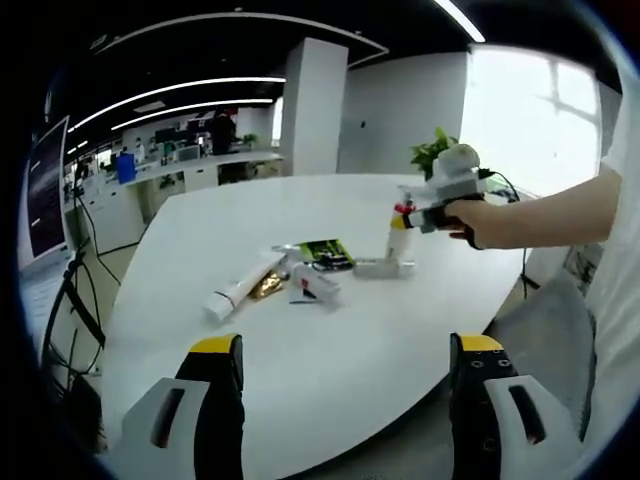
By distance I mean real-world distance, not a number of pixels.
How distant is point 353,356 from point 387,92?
132.40 inches

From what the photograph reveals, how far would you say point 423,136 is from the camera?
229.9cm

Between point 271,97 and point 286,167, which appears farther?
point 271,97

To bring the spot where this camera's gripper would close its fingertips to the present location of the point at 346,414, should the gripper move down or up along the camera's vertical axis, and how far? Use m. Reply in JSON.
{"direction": "down", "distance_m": 0.129}

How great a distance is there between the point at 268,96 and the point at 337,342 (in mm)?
6013

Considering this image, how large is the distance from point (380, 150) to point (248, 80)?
3.546 metres

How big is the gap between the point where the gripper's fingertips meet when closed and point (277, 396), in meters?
0.148

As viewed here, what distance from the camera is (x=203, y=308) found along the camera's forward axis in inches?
10.95

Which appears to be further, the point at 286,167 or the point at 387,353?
the point at 286,167

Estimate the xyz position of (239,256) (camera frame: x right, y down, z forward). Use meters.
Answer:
(-0.219, 0.021, 0.419)

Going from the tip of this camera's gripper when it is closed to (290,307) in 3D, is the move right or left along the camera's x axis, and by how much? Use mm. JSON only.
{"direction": "left", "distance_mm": 76}

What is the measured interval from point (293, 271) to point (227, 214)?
1.378 ft

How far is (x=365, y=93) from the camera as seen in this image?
2783 mm

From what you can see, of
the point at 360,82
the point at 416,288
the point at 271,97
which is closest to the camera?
the point at 416,288

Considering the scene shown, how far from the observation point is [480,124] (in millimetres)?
1672

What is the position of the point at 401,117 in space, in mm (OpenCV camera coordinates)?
(832, -1784, 2453)

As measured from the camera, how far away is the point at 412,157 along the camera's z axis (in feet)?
8.321

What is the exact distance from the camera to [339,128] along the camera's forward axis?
2768mm

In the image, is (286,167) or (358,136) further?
(358,136)

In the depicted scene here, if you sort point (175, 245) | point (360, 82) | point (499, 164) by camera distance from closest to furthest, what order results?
1. point (175, 245)
2. point (499, 164)
3. point (360, 82)

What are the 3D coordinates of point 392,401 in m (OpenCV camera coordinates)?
(0.058, 0.175, 0.188)

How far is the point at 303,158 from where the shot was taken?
2718 millimetres

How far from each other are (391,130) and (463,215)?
294.5cm

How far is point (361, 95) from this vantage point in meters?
2.857

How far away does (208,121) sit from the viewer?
11.041 ft

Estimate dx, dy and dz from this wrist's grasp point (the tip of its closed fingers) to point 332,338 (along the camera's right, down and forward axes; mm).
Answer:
(-9, 74, 145)

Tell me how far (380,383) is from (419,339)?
0.309 ft
